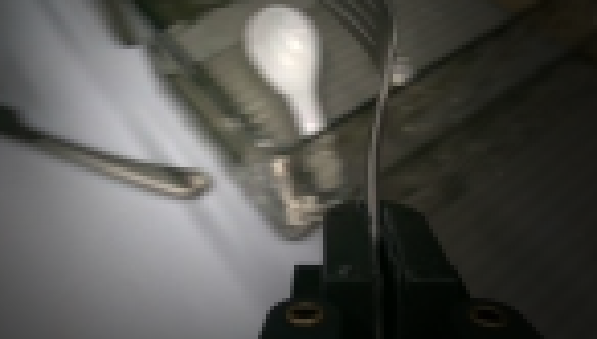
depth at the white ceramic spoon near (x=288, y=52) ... 30.2 cm
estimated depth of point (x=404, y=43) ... 32.7 cm
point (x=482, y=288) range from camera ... 22.1 cm
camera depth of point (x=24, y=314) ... 22.5 cm
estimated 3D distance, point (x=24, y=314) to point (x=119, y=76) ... 16.2 cm
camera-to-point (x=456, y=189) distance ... 25.5 cm
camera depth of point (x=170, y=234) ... 24.6 cm
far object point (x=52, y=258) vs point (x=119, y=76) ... point (x=119, y=76)
